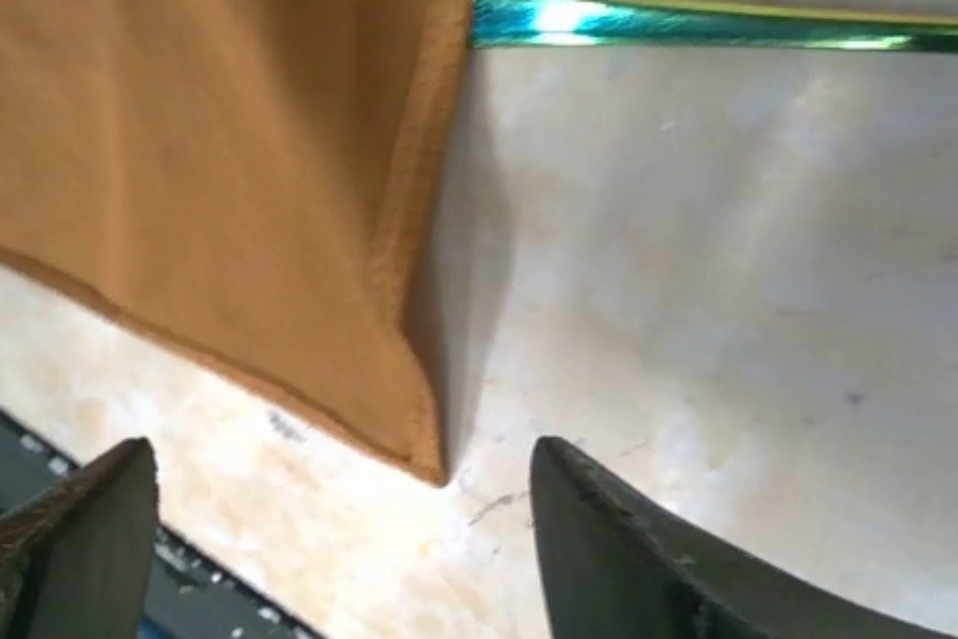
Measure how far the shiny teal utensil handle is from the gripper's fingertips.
approximately 78 millimetres
